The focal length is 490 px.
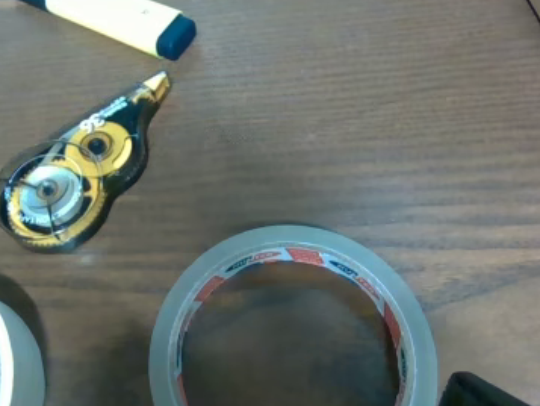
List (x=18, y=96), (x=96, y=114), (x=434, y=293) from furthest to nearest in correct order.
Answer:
(x=18, y=96) > (x=96, y=114) > (x=434, y=293)

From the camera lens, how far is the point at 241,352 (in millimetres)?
174

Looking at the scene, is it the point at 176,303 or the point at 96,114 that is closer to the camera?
the point at 176,303

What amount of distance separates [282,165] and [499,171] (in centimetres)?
8.6

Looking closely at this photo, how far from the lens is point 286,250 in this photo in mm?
183

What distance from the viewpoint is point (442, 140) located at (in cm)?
21.7

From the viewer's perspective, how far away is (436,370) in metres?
0.160

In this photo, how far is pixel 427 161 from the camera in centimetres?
21.2

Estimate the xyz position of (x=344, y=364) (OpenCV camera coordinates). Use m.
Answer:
(0.025, 0.056, 0.172)

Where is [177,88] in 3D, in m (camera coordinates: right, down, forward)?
(-0.045, -0.054, 0.234)

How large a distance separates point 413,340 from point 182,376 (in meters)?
0.079

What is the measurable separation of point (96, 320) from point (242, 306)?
0.056 meters

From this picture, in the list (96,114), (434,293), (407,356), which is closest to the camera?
(407,356)

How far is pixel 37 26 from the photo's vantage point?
10.13 inches

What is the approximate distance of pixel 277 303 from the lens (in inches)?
7.19

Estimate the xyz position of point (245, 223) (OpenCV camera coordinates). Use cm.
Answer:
(-1.0, 0.8, 19.9)

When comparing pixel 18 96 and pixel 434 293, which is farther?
pixel 18 96

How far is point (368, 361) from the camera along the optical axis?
0.173 meters

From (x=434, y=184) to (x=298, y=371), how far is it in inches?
3.67

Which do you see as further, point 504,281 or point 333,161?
point 333,161

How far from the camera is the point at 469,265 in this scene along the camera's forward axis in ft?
0.622

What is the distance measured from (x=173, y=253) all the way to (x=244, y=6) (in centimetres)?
14.1

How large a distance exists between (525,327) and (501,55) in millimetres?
126
